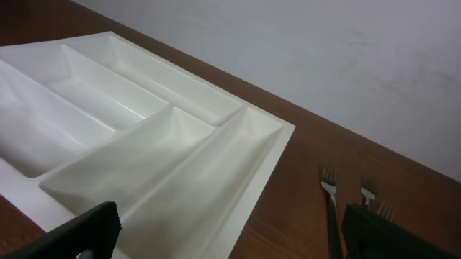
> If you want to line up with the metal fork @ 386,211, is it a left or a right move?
Right
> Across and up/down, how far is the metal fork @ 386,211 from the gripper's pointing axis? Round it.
Right by 26 cm, then down by 21 cm
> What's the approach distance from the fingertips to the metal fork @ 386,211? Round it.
22 cm
